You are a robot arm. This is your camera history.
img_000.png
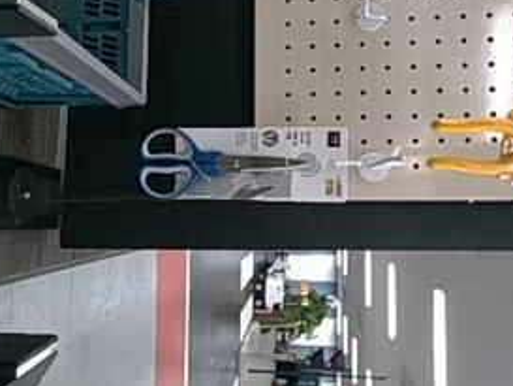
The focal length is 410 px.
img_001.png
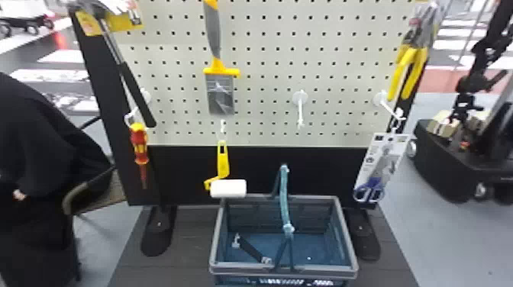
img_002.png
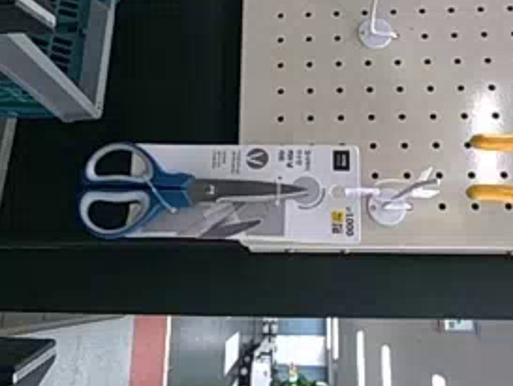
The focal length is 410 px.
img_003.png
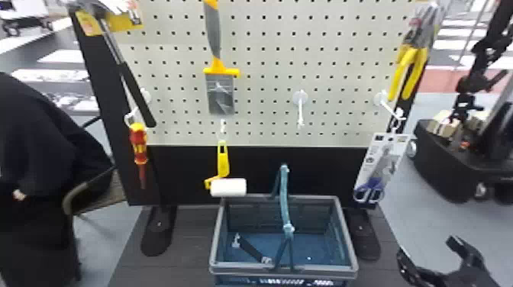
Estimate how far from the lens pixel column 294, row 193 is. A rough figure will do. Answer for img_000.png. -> 397 millimeters
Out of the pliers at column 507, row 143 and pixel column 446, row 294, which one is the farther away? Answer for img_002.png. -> pixel column 446, row 294
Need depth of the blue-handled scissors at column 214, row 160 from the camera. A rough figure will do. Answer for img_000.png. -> 406 millimeters
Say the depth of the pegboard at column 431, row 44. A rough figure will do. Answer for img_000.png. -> 468 millimeters
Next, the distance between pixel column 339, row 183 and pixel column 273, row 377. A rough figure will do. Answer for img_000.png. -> 3573 millimeters
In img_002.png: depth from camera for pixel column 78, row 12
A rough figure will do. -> 367 millimeters
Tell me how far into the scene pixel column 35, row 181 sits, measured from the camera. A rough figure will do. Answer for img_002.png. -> 429 millimeters
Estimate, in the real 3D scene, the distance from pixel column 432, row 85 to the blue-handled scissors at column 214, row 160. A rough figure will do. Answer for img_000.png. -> 268 millimeters
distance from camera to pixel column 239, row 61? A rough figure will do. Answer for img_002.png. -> 438 millimeters
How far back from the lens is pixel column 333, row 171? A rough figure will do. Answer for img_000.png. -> 395 millimeters
